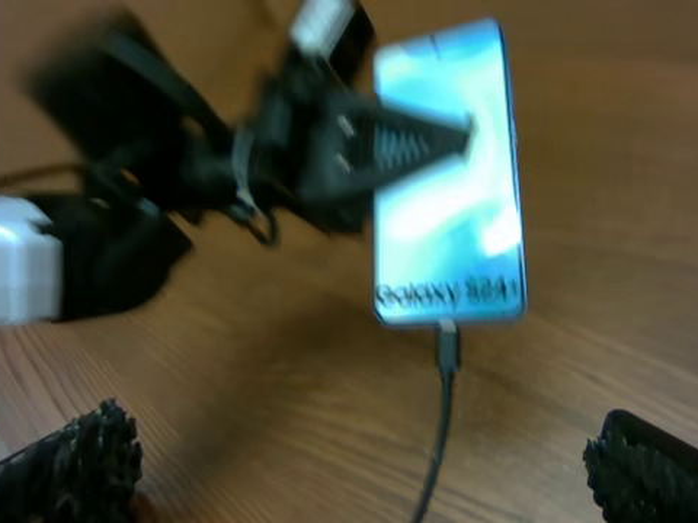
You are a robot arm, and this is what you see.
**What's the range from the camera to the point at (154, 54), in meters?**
That's 0.241m.

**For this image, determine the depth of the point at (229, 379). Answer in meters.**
Its depth is about 0.527m.

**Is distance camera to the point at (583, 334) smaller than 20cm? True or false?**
false

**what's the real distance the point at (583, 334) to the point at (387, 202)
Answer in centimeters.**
Around 26.5cm, point to point.

